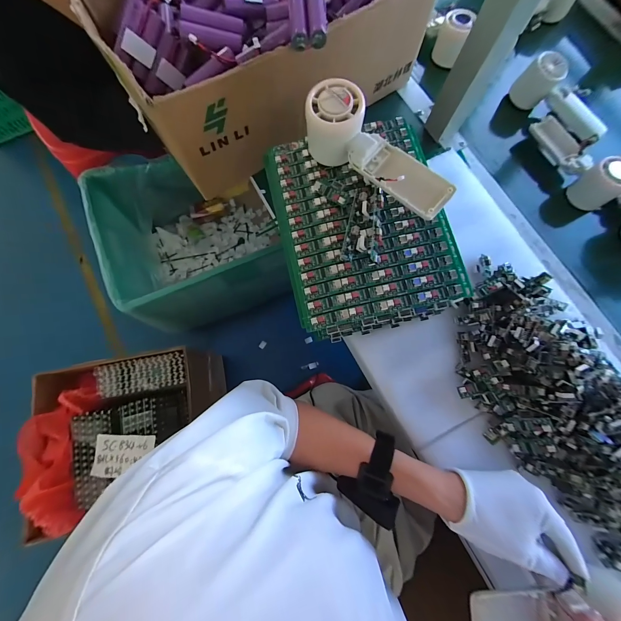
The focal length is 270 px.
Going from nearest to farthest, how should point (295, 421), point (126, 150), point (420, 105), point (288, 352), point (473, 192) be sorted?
point (295, 421), point (473, 192), point (420, 105), point (126, 150), point (288, 352)

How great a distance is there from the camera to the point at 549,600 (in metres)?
0.27

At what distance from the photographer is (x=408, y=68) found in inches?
17.61

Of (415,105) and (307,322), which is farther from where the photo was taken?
(415,105)

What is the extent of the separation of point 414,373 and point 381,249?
0.17 metres

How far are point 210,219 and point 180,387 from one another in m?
0.70

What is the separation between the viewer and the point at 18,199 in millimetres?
1445

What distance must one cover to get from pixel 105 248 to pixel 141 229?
0.26 metres

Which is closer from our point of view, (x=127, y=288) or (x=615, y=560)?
(x=615, y=560)

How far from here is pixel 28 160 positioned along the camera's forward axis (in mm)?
1412

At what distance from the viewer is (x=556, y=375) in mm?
284

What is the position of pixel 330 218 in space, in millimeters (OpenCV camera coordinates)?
(22, -99, 295)

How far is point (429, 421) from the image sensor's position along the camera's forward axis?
328mm

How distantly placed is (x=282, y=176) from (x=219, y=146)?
0.11 meters

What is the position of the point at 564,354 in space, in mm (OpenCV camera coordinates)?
(263, 45, 284)

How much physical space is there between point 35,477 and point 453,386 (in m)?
0.91

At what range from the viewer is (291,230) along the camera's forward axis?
0.979ft

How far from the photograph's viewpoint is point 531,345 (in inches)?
11.51

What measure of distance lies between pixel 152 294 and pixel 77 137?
450 millimetres

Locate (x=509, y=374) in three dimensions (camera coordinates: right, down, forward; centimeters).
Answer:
(23.5, 7.5, 32.4)

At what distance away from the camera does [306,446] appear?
326 millimetres

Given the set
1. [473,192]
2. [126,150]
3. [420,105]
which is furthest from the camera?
[126,150]

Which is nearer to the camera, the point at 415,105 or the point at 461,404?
the point at 461,404
